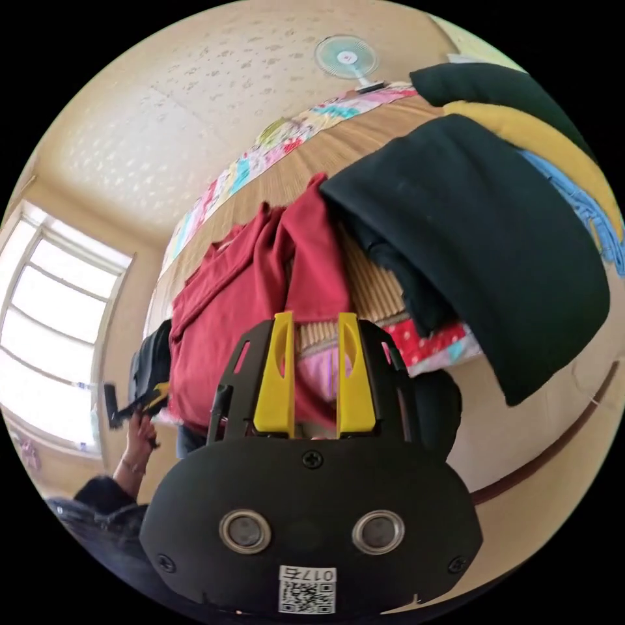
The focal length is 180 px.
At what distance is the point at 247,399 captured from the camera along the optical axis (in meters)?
0.067

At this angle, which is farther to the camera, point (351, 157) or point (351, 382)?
point (351, 157)

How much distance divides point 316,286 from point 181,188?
192.1cm

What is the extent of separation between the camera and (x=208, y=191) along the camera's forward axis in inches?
46.07

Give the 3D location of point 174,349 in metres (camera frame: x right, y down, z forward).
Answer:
(-0.437, 0.094, 0.477)

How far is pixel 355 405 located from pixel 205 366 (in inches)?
16.44

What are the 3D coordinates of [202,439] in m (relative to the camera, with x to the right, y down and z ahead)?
(-0.359, 0.386, 0.452)

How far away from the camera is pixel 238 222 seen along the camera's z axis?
563mm

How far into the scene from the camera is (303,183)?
441 mm

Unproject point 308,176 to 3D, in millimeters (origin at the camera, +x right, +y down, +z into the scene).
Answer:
(-12, -423, 442)

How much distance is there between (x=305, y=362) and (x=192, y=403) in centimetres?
36.1

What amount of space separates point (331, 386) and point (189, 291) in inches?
21.55

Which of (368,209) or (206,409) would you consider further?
(206,409)

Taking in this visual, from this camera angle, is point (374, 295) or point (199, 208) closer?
point (374, 295)

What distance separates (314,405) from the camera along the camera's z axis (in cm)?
27.4

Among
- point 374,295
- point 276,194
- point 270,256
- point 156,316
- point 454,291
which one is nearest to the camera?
point 454,291

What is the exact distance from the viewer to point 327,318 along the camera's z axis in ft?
0.827

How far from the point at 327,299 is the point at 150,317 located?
1.330 meters

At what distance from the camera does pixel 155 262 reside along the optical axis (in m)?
1.545

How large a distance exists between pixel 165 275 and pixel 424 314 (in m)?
1.487

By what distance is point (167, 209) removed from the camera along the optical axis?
130.3 centimetres

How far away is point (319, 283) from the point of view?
0.275 metres

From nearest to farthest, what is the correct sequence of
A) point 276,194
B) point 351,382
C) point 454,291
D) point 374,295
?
point 351,382 < point 454,291 < point 374,295 < point 276,194
